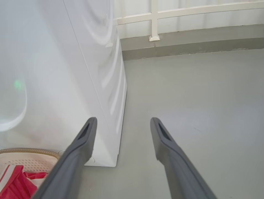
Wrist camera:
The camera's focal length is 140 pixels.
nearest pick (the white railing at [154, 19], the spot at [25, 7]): The spot at [25, 7].
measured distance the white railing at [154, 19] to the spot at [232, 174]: 94.5 centimeters.
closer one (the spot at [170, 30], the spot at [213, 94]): The spot at [213, 94].
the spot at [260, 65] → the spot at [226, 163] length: 65.5 centimeters.
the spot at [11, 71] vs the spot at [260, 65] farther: The spot at [260, 65].
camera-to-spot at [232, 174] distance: 38.1 centimeters.
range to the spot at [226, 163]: 40.9 centimeters.
